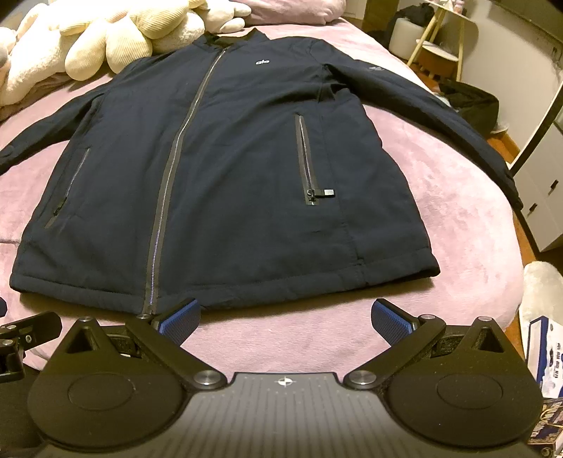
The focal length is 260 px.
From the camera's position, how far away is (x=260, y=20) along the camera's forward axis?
2.217 ft

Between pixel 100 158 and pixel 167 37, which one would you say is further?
pixel 167 37

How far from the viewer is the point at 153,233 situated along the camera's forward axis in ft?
0.959

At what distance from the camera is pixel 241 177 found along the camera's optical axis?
32.9cm

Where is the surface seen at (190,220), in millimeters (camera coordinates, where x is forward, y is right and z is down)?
(301, -113, -27)

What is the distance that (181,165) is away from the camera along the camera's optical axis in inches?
13.28

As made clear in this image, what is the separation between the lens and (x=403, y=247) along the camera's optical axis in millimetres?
301

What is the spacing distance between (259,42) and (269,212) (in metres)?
0.502

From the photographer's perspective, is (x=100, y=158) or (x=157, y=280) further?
(x=100, y=158)

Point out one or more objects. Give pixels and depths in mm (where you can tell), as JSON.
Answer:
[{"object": "dark bag", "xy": [471, 101], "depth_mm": 1241}, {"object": "stool", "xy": [438, 51], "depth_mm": 1378}, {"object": "pink pillow", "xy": [292, 10]}]

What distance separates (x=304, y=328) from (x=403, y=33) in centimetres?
250.3

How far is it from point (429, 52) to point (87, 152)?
2.271 metres

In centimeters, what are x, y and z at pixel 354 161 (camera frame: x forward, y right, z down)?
(36.1, 10.0, -11.8)

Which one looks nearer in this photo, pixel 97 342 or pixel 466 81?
pixel 97 342

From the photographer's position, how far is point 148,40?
50.1 cm

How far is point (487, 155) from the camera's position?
430mm

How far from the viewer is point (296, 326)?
0.934 feet

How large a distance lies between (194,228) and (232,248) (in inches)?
2.10
